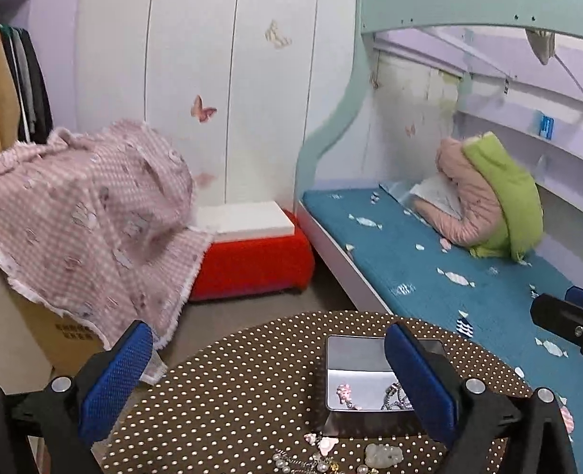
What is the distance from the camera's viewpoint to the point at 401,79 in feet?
4.74

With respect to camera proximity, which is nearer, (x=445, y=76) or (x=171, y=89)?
(x=171, y=89)

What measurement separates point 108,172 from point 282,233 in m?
0.82

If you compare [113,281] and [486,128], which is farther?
[486,128]

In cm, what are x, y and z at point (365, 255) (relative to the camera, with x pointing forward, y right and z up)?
(109.9, 28.6, -7.1)

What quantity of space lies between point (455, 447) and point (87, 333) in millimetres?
1006

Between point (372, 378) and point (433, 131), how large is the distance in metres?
1.83

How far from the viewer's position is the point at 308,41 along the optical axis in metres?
1.21

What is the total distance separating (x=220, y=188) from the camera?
1447 millimetres

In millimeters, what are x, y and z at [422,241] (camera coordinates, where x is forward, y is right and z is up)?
(1243, 600, -21)

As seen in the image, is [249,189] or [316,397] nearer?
[316,397]

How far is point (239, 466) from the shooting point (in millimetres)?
215

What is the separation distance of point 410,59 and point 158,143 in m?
1.46

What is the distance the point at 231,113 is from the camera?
1.28 m

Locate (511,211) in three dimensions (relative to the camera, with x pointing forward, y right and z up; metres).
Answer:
(1.046, 1.003, 0.118)

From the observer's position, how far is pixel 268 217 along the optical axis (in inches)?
54.86

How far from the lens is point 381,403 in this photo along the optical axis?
0.949ft

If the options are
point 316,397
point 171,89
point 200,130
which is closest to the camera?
point 316,397

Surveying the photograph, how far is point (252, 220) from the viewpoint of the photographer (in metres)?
1.36

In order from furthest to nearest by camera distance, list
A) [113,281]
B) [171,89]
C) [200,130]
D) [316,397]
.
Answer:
[200,130] → [171,89] → [113,281] → [316,397]

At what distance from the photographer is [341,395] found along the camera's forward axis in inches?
11.69

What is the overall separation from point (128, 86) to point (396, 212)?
1460 millimetres

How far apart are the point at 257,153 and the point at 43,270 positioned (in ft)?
3.64
